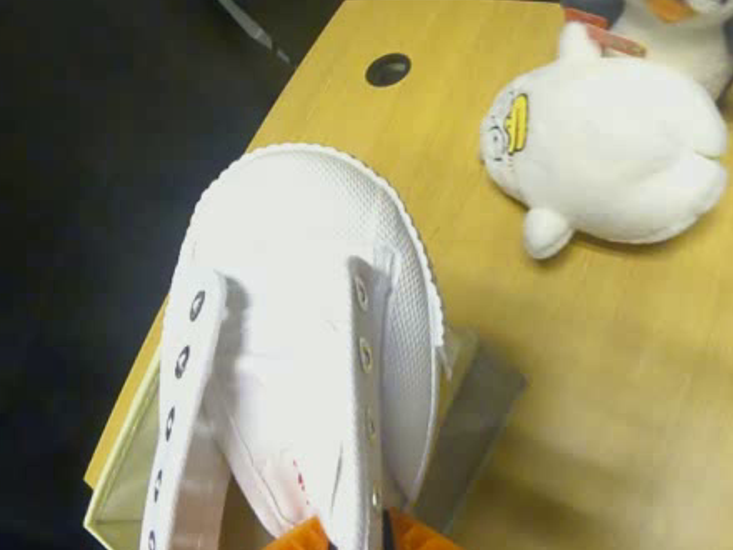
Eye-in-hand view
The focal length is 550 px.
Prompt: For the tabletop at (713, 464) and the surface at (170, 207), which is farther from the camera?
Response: the surface at (170, 207)

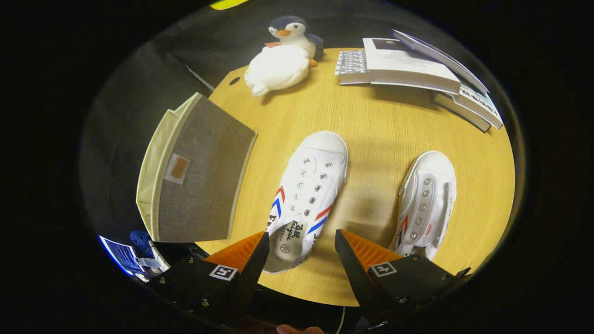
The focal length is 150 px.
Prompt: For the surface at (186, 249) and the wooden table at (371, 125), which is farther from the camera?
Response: the surface at (186, 249)

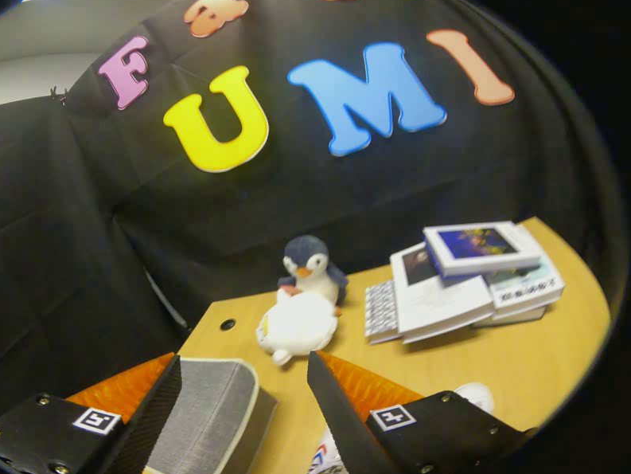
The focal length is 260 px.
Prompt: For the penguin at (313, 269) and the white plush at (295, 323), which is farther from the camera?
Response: the penguin

